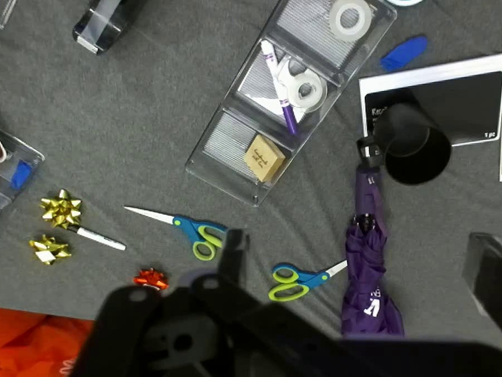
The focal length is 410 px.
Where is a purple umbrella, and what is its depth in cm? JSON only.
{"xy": [370, 312], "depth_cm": 73.8}
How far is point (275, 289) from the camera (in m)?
0.794
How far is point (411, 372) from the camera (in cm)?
8.5
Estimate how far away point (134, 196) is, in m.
0.699
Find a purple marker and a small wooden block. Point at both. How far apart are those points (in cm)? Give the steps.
Purple marker: at (266, 48), depth ≈ 55.8 cm
Small wooden block: at (264, 157), depth ≈ 60.6 cm
Offset across the image ≈ 14.5 cm
Depth offset = 60.6 − 55.8 = 4.8 cm
Straight-line distance = √(offset across the image² + depth offset²) = √(14.5² + 4.8²) = 15.3 cm
